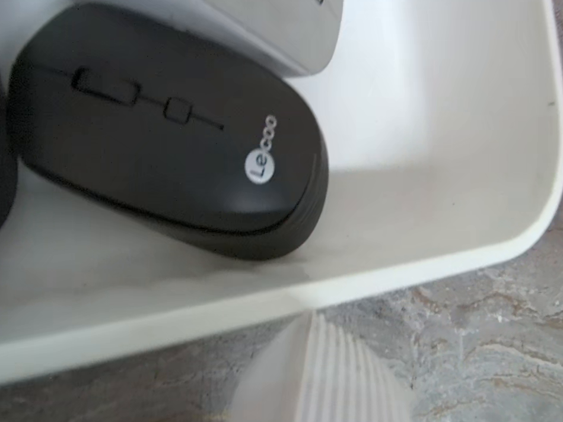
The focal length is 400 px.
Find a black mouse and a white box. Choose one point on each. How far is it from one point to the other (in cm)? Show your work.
Black mouse: at (149, 119), depth: about 10.7 cm
White box: at (438, 100), depth: about 18.0 cm
Gap across the image: about 10.2 cm
Depth gap = 18.0 - 10.7 = 7.3 cm
Distance = sqrt(gap across the image^2 + depth gap^2) = sqrt(10.2^2 + 7.3^2) = 12.5 cm
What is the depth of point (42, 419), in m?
0.114
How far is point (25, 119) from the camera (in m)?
0.100
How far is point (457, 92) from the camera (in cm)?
17.2
